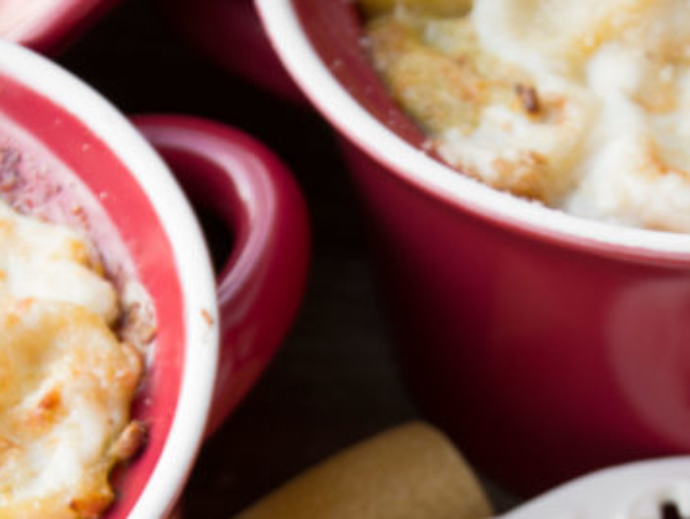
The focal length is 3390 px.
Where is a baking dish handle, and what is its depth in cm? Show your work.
Position in the image: (251, 247)
Opposite edges: (216, 124), (259, 375)
Size in pixels = √((259 - 216)² + (375 - 124)²) = 255 px
Actual size ≈ 2.9 cm
Depth = focal length · actual size / size in pixels = 3390 · 2.9 / 255 = 38.6 cm
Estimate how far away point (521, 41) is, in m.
0.406
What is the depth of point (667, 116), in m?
0.400
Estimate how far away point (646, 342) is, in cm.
39.3
